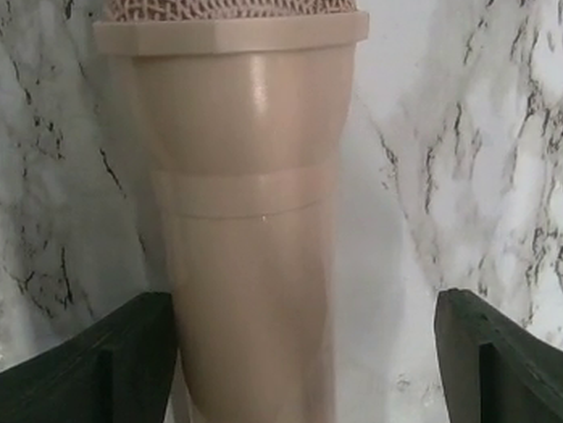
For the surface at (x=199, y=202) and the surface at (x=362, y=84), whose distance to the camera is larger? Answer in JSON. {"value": "surface at (x=362, y=84)"}
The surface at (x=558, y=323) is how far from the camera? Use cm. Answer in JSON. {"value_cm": 18.9}
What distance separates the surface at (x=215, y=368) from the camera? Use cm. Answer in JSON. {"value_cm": 13.3}
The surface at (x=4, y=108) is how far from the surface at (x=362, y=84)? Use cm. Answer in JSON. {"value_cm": 8.0}
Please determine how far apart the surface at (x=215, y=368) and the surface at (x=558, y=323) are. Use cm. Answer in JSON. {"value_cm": 11.4}
